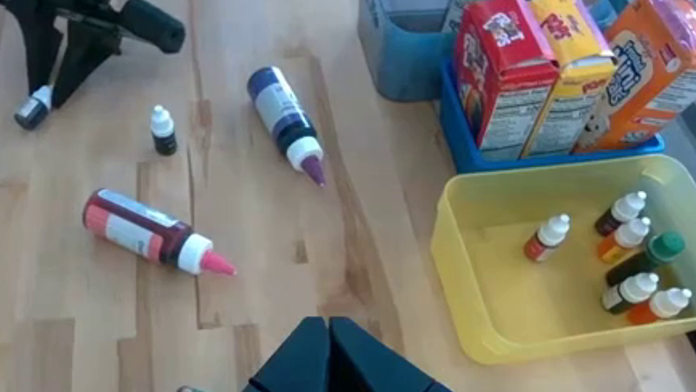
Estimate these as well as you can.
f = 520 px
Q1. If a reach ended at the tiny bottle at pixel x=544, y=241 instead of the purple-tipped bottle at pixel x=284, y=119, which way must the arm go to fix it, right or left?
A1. left

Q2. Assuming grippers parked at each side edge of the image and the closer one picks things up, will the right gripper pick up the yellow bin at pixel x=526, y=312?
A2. yes

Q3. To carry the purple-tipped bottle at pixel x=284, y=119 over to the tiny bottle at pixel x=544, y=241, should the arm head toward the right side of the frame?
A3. yes

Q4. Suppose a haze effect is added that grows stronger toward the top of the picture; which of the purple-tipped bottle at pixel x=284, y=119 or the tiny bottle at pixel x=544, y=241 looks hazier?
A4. the purple-tipped bottle

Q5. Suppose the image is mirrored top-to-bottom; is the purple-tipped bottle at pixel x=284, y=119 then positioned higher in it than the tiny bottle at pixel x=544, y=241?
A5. no

